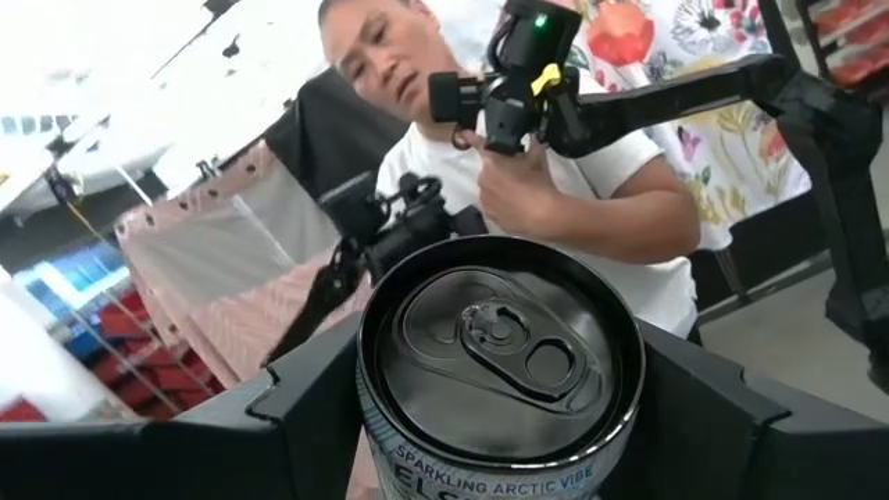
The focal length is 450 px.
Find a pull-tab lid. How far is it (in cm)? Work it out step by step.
Pixel: (495, 367)
Opposite edges: (377, 363), (611, 363)
Size in the image = 611 − 377 = 234 px
True size ≈ 4.6 cm
Distance = focal length × true size / size in the image = 450 × 4.6 / 234 = 8.8 cm
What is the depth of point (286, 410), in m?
0.061
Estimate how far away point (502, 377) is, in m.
0.085
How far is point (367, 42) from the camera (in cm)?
64.0
